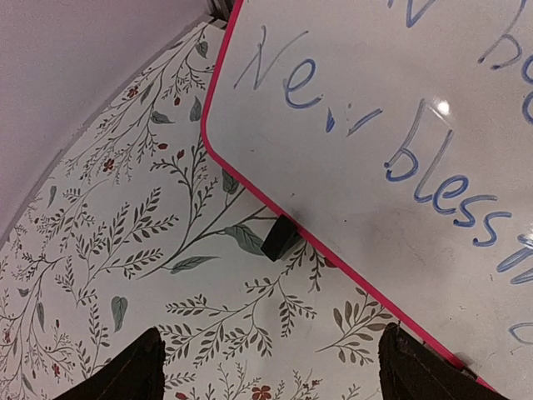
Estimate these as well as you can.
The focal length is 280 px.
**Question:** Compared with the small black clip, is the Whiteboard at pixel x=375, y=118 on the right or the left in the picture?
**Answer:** right

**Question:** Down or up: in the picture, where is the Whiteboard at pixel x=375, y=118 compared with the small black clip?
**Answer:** up

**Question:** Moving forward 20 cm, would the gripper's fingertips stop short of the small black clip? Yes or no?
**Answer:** no

